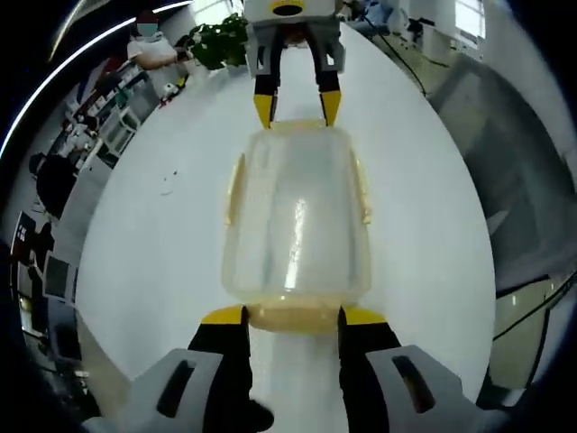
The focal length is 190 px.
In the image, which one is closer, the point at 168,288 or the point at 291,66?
the point at 168,288

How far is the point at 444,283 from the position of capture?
0.554ft

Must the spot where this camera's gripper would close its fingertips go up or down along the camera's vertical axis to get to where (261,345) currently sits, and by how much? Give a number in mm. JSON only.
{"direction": "down", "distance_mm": 103}

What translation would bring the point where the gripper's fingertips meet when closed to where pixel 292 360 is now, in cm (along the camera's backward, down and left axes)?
(-4.9, 11.4, -0.2)

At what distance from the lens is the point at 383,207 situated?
232 mm

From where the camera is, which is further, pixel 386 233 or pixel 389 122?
pixel 389 122

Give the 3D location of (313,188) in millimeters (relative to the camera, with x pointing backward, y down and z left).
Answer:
(-181, -27, -19)

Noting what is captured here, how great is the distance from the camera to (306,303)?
10.8 centimetres

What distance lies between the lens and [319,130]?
198mm

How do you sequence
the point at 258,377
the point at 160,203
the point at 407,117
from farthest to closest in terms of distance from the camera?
the point at 160,203 > the point at 407,117 > the point at 258,377

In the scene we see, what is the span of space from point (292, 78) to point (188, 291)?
22.88 inches

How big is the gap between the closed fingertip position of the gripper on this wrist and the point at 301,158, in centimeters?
12.9

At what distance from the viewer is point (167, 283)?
0.25m

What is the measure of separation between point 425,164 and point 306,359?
32.0 cm

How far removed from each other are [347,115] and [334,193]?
9.30 inches

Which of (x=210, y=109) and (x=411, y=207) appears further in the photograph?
(x=210, y=109)

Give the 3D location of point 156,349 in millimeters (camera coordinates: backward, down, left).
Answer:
(-199, 225, 231)

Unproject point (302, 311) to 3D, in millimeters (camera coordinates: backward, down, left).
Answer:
(-106, 58, -6)

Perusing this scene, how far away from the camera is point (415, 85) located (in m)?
0.35

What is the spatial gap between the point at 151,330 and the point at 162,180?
0.33m

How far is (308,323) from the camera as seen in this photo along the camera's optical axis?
105 mm

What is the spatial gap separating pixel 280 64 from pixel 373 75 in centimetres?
34.9

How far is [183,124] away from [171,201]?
0.32m

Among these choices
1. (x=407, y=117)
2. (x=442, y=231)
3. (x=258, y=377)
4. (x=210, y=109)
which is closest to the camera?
(x=258, y=377)

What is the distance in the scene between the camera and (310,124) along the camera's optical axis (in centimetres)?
19.9

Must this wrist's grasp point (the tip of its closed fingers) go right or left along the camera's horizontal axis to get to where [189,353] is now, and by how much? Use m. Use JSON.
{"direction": "left", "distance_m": 0.039}

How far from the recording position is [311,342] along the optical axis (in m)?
0.18
